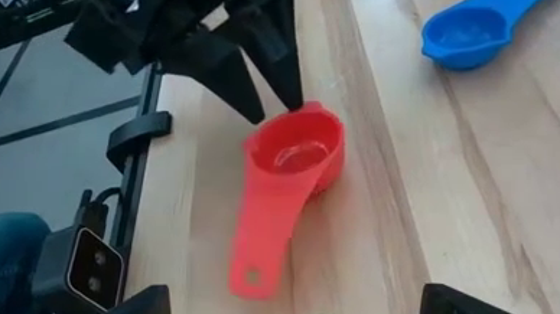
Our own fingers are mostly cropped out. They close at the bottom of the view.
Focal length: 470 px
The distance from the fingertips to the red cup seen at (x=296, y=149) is 203 millimeters.
